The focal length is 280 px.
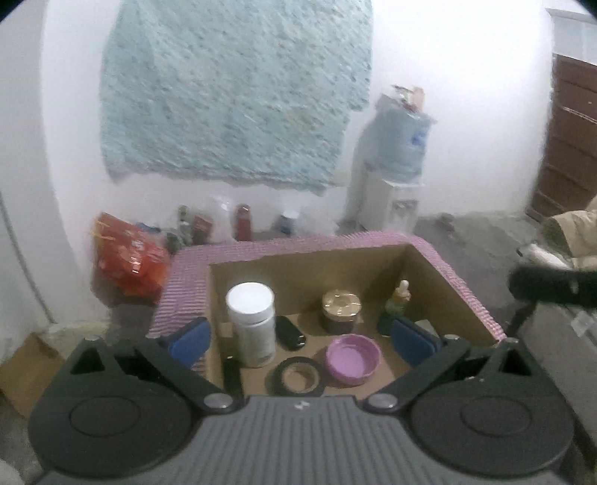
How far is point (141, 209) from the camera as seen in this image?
4.272ft

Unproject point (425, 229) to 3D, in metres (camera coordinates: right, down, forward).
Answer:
(0.862, -0.192, 1.807)

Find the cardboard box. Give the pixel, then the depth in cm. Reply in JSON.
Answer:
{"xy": [438, 278], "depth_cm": 35.3}

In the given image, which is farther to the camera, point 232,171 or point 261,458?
point 232,171

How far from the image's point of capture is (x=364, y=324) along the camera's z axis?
41.2 cm

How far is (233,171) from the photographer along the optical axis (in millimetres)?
1358

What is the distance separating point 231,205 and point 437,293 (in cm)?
129.0

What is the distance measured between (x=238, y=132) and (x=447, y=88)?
138.4 cm

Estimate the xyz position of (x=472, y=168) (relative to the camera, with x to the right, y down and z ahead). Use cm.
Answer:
(133.7, -69.6, 180.5)

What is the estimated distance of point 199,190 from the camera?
1368mm

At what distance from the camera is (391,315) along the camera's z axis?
0.371 metres

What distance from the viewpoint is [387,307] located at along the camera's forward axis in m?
0.374

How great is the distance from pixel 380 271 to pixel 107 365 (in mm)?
405

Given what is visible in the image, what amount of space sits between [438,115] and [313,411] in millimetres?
1958

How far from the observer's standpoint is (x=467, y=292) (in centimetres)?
48.1

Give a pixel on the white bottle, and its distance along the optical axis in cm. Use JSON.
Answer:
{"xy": [252, 321], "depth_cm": 28.9}

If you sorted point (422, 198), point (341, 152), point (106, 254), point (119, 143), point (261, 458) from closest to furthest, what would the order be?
point (261, 458), point (106, 254), point (119, 143), point (341, 152), point (422, 198)

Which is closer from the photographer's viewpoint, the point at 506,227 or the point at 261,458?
the point at 261,458

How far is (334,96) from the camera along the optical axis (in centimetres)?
129.1
